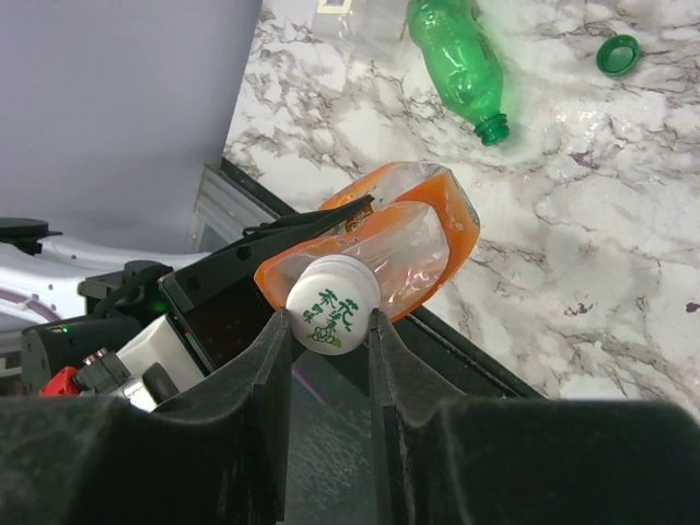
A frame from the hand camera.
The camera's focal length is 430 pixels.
In image coordinates, must the white bottle cap at (331, 301) move up or down to reach the green bottle?
Answer: Up
If the dark green cap at (618, 55) were slid to the white bottle cap at (331, 301), which way would it move in the image, down or up?
Answer: Down
Imagine someone sliding the dark green cap at (618, 55) over to the green bottle. Right or left, in the image?
Answer: Left
Destination is the green bottle. Moving the white bottle cap at (331, 301) there: closer to the camera or farther from the camera?
Answer: Farther
For the green bottle to end up at the white bottle cap at (331, 301), does it shift right or left?
Answer: Left
relative to the camera, is the white bottle cap at (331, 301) farther or closer than the dark green cap at (618, 55)?
Answer: Closer
Is the dark green cap at (618, 55) broader than 7.3 cm?
Answer: No
